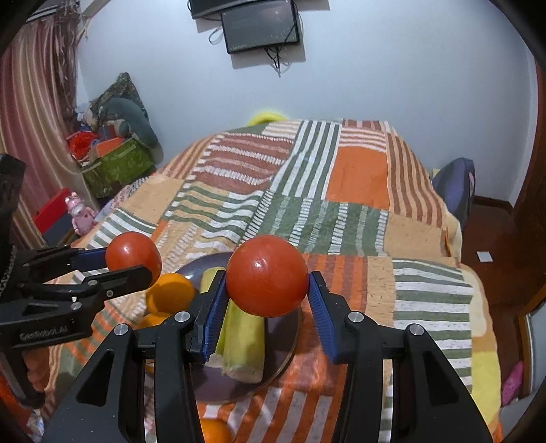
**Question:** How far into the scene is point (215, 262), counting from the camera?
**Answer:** Looks like 10.7 in.

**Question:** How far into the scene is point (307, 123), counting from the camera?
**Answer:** Looks like 19.9 in.

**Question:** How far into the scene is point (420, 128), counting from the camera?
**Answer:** Looks like 35.6 in.

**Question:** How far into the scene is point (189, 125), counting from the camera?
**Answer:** Looks like 49.7 in.

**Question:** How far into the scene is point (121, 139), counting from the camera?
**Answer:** Looks like 45.7 in.

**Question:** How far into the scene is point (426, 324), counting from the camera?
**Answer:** Looks like 6.4 in.

